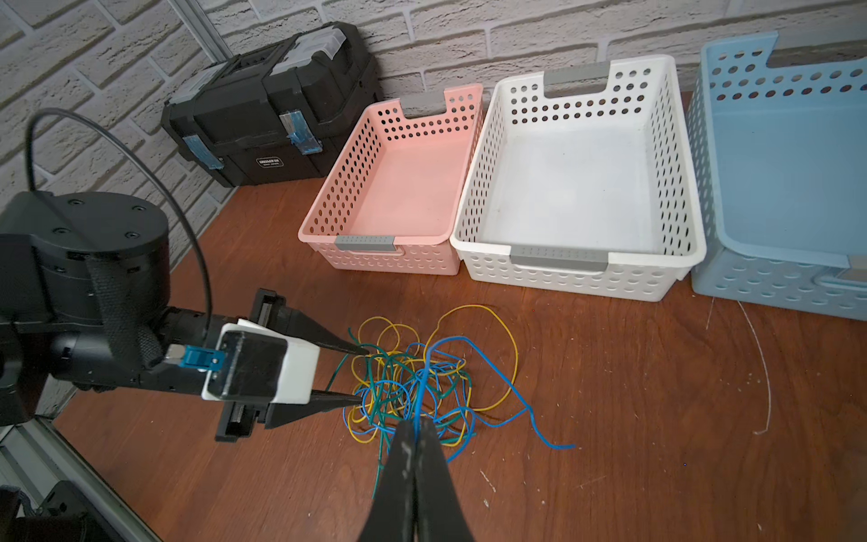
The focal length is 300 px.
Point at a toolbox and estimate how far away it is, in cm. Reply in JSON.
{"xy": [263, 115], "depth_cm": 51.2}
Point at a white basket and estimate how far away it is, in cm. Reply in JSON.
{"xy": [579, 215], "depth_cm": 37.8}
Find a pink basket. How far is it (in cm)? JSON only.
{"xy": [380, 217], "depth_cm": 48.2}
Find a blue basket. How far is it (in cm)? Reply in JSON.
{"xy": [775, 123], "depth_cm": 36.7}
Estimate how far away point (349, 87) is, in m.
0.512
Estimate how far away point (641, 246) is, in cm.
33.6
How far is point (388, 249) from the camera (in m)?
0.349
